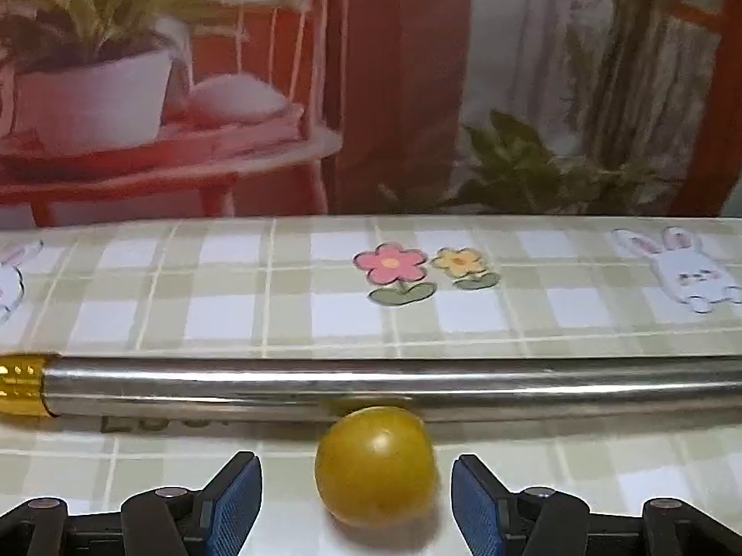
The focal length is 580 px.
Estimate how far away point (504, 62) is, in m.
0.480
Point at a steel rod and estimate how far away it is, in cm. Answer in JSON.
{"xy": [442, 381], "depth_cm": 22.9}
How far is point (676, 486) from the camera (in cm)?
21.8
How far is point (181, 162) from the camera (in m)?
0.498
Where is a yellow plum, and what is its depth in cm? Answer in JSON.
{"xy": [376, 467], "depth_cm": 18.7}
